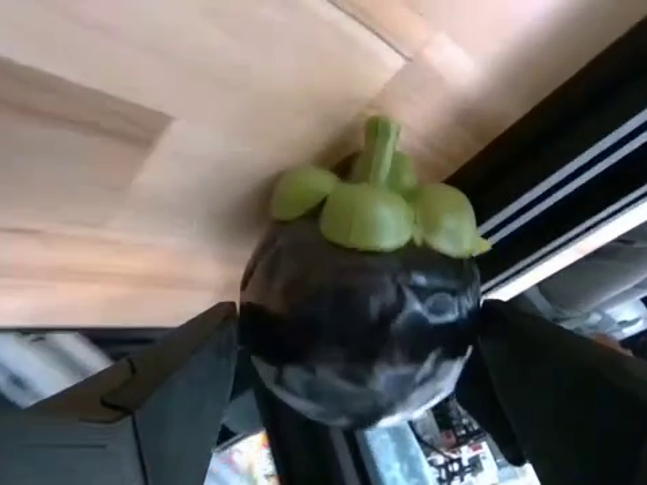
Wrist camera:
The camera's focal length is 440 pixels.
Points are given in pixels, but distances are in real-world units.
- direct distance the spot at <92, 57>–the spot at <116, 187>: 3.4 cm
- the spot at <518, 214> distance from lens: 13.9 cm
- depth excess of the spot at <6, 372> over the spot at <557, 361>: 6.0 cm
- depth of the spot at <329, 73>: 8.7 cm
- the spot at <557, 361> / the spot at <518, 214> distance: 7.3 cm
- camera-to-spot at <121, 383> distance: 6.5 cm
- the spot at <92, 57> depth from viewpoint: 7.0 cm
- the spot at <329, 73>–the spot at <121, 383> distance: 6.7 cm
